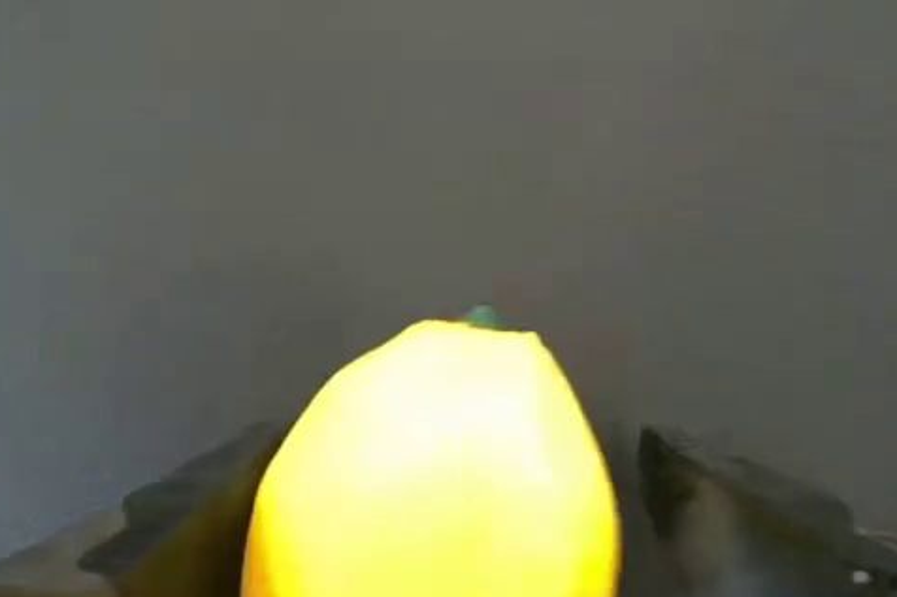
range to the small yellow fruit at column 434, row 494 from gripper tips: 0.031 m.
